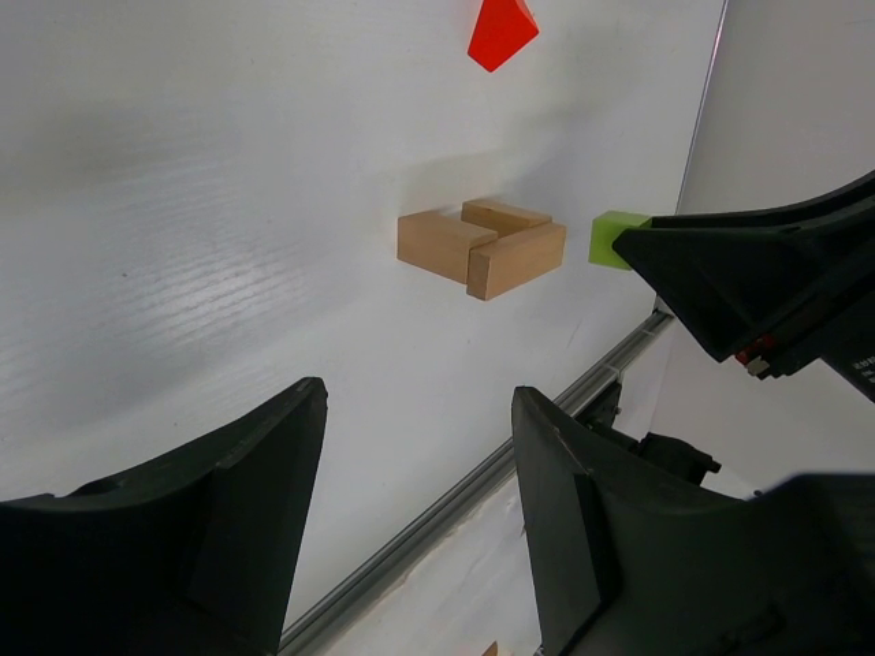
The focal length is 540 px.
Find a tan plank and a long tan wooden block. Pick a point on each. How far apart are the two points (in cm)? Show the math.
Tan plank: at (484, 212), depth ≈ 32.2 cm
Long tan wooden block: at (502, 265), depth ≈ 26.9 cm
Offset in the image plane ≈ 3.9 cm
Depth offset = 32.2 - 26.9 = 5.3 cm
Total distance = √(offset in the image plane² + depth offset²) = √(3.9² + 5.3²) = 6.6 cm
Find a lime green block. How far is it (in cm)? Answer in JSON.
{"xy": [611, 224], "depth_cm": 28.4}
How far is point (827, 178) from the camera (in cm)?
60.4
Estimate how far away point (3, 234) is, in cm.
16.3
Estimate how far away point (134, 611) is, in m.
0.06
